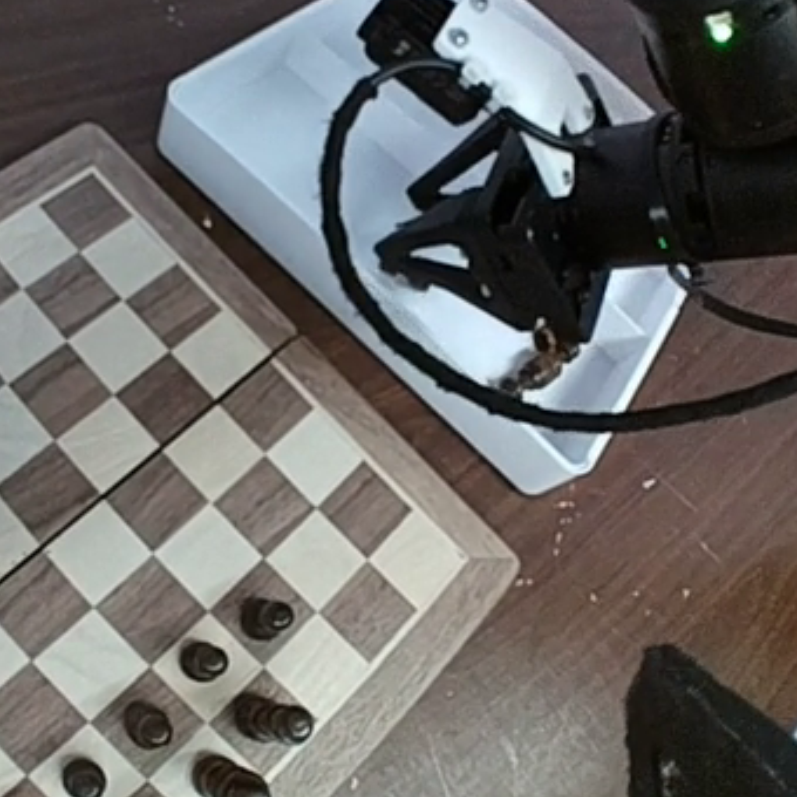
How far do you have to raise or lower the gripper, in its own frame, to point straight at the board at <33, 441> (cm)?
down 8.5 centimeters
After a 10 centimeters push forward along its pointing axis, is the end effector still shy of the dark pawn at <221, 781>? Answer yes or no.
no
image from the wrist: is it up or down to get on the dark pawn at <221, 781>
down
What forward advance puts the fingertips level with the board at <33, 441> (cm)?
17.5 centimeters
